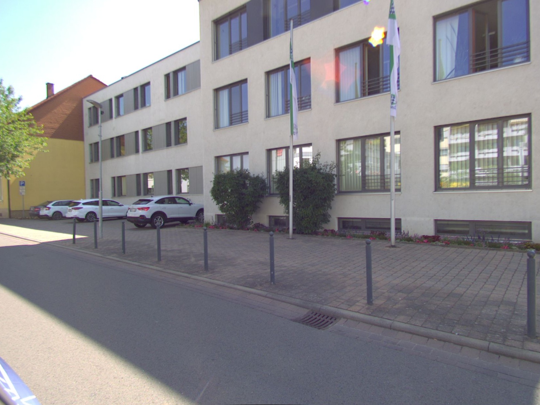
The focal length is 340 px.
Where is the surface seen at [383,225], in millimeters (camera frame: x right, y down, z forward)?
(4157, 838, 12357)

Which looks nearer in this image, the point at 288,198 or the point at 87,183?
the point at 288,198

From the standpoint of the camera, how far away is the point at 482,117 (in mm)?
9434

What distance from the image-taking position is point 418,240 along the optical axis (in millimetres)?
9361

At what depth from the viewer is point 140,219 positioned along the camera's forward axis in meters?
15.7

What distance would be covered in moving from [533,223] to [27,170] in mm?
34412

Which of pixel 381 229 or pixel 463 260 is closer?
pixel 463 260

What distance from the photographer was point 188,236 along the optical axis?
43.8 ft

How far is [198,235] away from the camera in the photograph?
1333 cm

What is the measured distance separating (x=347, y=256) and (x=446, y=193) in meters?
4.29

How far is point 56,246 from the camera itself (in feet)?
37.0

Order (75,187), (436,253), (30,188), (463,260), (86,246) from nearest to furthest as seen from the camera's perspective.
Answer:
(463,260), (436,253), (86,246), (30,188), (75,187)

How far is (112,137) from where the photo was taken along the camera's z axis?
93.6 feet

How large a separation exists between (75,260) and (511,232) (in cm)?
1201

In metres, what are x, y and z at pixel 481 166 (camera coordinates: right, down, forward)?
(6.17, -1.02, 9.87)

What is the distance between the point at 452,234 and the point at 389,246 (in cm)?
258

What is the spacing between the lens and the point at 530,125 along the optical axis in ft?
29.3

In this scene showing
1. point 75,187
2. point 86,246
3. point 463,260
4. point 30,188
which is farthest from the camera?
point 75,187

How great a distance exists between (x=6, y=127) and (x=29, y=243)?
1634 centimetres

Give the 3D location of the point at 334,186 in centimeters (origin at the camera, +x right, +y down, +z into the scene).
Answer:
(224, -55, 1161)

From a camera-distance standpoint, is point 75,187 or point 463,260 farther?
point 75,187

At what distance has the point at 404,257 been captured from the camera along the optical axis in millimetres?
7766

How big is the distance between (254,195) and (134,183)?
55.4 ft
